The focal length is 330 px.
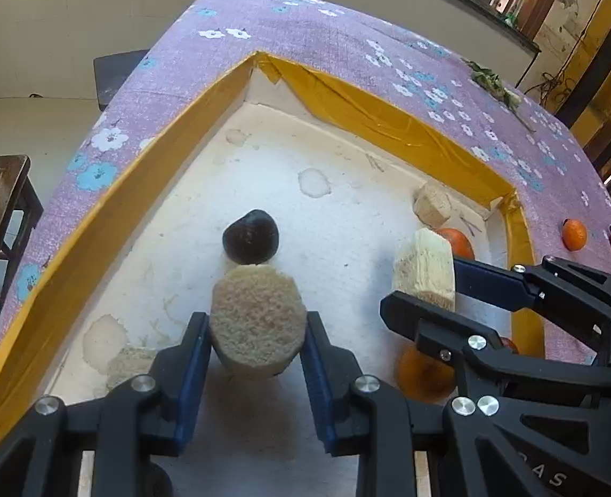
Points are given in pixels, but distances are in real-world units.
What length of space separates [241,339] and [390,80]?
1.109 feet

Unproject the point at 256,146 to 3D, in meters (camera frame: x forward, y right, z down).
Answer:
(0.200, -0.030, -0.065)

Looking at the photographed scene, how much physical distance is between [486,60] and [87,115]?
1.774 metres

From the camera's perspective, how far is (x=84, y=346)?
0.107m

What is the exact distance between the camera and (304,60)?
0.991ft

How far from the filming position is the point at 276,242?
6.06 inches

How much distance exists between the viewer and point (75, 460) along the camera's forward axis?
0.054 m

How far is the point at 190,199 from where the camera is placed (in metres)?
0.163

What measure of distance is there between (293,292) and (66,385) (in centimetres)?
9.8

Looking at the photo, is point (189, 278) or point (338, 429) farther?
point (189, 278)

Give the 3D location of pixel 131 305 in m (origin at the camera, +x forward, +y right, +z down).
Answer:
(0.125, -0.073, 0.025)

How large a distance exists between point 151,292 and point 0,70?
1.767m

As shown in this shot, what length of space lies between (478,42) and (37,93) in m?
2.034

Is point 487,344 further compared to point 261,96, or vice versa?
point 261,96

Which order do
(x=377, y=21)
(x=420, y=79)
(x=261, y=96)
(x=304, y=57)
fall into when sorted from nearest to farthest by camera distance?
1. (x=261, y=96)
2. (x=304, y=57)
3. (x=420, y=79)
4. (x=377, y=21)

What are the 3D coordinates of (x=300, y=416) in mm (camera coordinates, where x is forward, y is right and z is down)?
(128, 0, 72)

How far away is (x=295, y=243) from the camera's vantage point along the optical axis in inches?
6.78

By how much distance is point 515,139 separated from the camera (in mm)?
396

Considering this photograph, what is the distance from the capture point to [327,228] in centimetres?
18.6

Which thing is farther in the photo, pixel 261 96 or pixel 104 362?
pixel 261 96

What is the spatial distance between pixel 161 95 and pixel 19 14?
142.4cm

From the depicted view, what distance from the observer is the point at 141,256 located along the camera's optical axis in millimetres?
137

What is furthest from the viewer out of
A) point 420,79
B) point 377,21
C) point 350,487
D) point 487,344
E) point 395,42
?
point 377,21
